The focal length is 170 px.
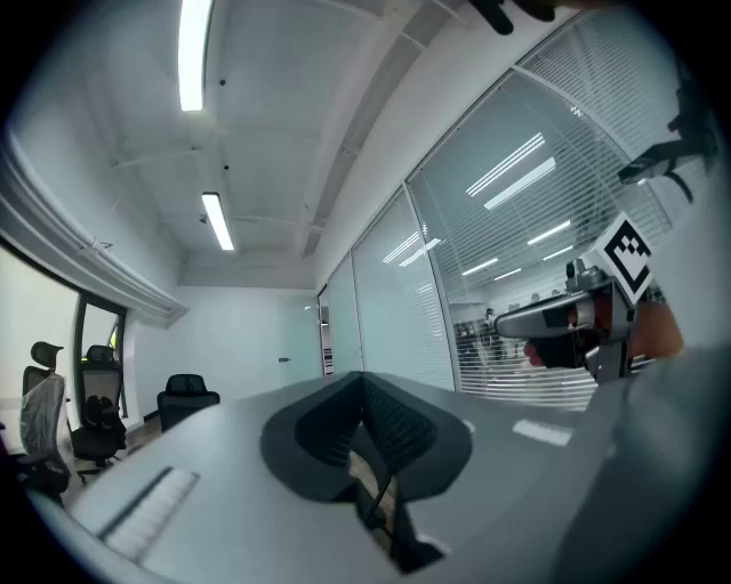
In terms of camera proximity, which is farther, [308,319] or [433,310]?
[308,319]

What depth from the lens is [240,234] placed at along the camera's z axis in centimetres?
256.5

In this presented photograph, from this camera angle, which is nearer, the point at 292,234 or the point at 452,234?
the point at 452,234

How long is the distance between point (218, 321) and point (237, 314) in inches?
13.55

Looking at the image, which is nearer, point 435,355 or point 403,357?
point 435,355

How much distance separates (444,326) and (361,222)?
1333 mm

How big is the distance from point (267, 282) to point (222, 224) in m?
1.557

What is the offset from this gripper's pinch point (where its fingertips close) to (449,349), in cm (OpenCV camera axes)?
(44.0, 25.4, 69.5)

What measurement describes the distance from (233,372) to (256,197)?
9.092ft

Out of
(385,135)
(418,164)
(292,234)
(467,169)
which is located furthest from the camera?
(292,234)

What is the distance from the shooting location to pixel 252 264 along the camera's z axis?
3003 mm

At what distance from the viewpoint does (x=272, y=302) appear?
295.6cm

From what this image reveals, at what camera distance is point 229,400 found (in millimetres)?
2131

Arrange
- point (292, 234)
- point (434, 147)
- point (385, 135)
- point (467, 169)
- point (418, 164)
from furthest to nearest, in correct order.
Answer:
point (292, 234), point (385, 135), point (418, 164), point (434, 147), point (467, 169)

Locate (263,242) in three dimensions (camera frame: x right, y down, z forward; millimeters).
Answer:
(-1891, -917, 2955)

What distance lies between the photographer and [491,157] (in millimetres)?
577

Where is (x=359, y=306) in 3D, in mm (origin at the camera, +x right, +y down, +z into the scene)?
(-33, 162, 1725)

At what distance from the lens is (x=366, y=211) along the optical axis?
1634 millimetres

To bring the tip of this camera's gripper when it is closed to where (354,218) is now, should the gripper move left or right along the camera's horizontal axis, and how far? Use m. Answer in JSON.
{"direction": "left", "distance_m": 0.098}

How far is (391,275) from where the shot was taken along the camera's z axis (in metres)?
1.270

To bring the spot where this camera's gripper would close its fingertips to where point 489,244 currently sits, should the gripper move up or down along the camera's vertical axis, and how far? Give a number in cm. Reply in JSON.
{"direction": "up", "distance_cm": 25.8}

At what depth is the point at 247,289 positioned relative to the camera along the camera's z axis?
281.4 cm

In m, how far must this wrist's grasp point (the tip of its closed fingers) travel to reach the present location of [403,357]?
1.121

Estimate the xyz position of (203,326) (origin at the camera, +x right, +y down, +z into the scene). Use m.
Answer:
(-2.679, 0.620, 2.262)

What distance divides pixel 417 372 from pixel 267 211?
2840mm

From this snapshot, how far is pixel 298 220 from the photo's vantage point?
8.856 ft

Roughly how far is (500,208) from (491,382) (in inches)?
30.49
